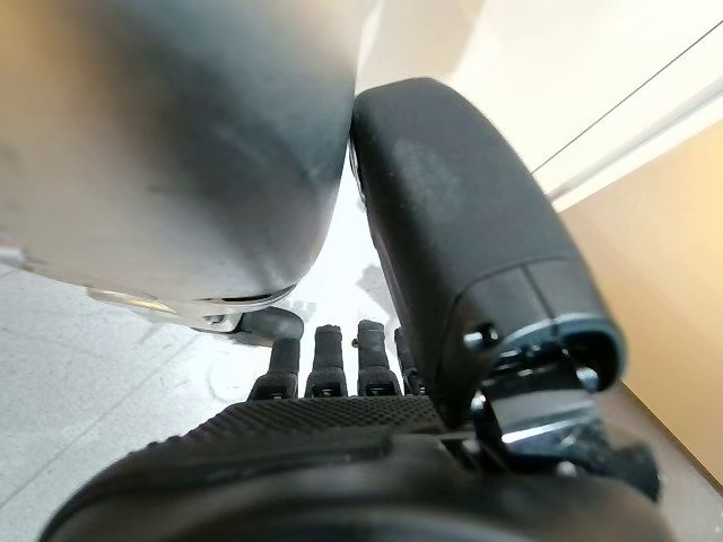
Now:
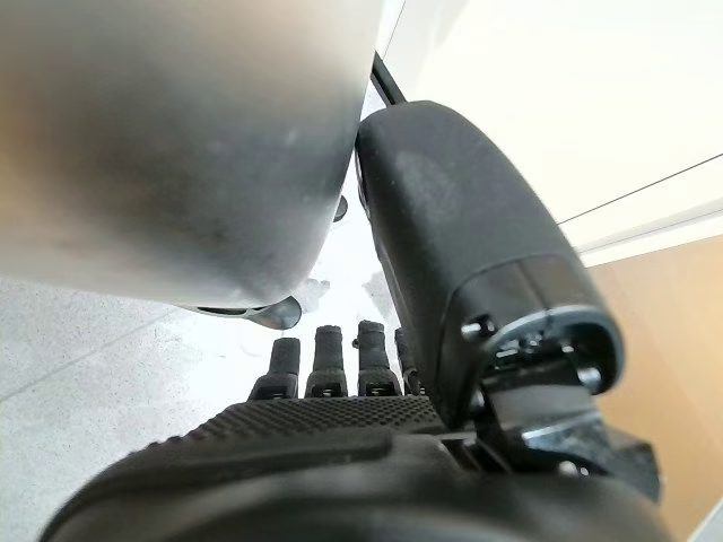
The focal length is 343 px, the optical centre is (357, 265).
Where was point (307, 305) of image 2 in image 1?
[308, 316]
